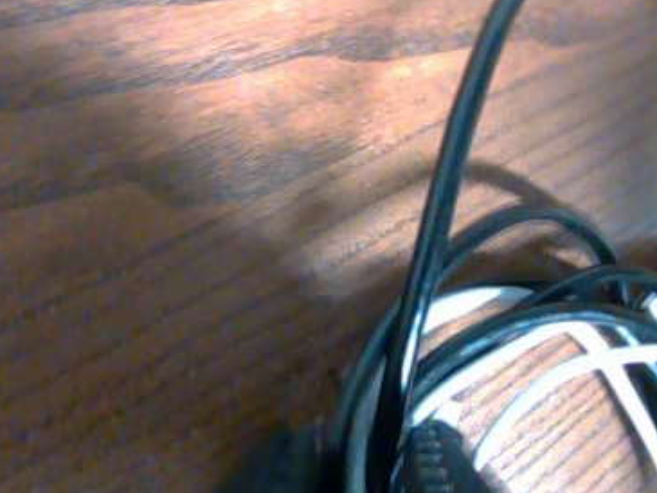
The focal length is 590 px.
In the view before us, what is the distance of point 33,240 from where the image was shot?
9.3 centimetres

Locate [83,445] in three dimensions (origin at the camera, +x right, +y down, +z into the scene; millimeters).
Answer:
(-38, 31, 94)

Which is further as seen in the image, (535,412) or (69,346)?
(535,412)

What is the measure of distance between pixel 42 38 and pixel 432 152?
73 millimetres

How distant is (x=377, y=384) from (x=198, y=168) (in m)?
0.049

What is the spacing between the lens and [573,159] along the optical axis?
0.445ft

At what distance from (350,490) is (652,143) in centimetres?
11.6

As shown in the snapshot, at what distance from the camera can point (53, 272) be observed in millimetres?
94

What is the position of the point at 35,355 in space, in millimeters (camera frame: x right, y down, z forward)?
(-45, 17, 92)

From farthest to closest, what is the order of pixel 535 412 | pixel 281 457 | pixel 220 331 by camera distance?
pixel 535 412 > pixel 220 331 > pixel 281 457

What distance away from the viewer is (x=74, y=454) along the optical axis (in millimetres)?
93

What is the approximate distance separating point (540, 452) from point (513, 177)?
0.062m

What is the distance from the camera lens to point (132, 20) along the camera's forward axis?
0.328ft

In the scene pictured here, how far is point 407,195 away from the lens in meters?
0.118

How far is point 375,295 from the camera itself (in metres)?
0.114

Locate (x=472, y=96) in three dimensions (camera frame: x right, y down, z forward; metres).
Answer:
(0.028, -0.029, 0.113)

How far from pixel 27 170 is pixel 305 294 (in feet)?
0.163

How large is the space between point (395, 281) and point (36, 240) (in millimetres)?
63

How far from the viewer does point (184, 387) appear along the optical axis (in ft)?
0.329

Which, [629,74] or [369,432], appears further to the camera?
[629,74]

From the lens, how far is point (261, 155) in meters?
0.107

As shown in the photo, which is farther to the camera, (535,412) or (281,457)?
(535,412)

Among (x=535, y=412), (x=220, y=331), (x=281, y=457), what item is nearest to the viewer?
(x=281, y=457)
